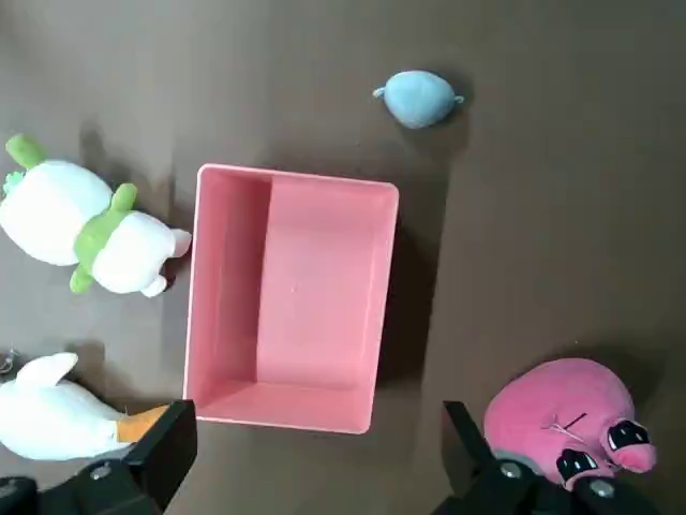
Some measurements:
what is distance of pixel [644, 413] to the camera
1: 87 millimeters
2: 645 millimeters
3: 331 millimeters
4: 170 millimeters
2
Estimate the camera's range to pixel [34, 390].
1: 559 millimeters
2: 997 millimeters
1
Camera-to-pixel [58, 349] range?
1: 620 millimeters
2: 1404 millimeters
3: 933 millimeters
1
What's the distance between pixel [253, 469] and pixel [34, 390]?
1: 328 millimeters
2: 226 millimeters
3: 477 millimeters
1
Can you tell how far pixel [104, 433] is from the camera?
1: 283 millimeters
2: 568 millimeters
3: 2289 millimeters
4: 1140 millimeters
2
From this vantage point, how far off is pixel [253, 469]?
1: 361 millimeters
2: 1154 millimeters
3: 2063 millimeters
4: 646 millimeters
4
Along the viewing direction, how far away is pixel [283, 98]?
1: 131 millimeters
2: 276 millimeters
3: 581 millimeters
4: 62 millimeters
3
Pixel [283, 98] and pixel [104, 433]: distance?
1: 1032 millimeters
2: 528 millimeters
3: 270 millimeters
2
